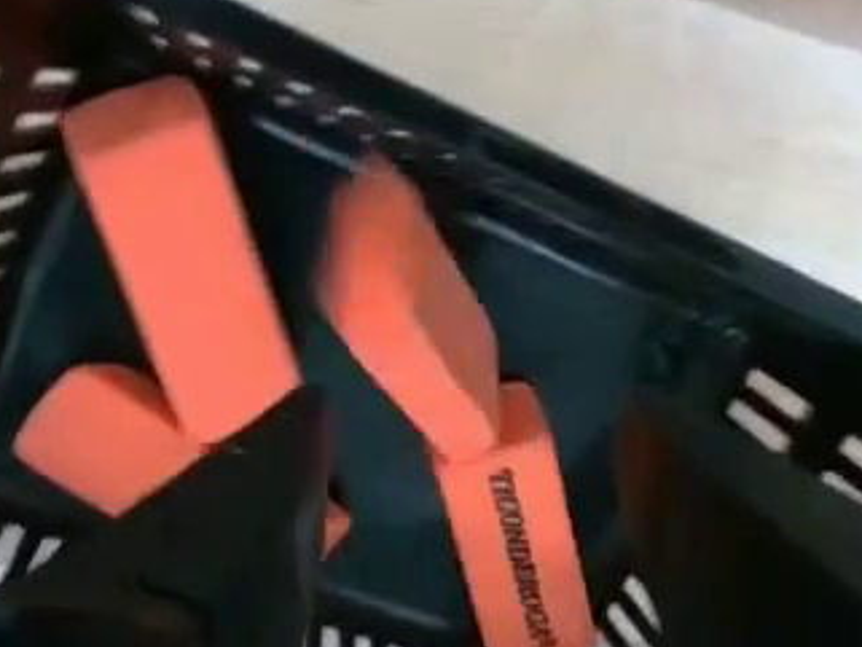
Where does the short stubby orange stick at (x=143, y=148) lie vertically with respect to the gripper's line of approach, according to the wrist camera? (Unit: cm) up 2.7
how far do I still have to push forward to be even with the short stubby orange stick at (x=143, y=148)
(Unit: cm) Digits only. 3.4
would 5 cm of forward travel leave the gripper short of the orange strip at (x=401, y=302) no
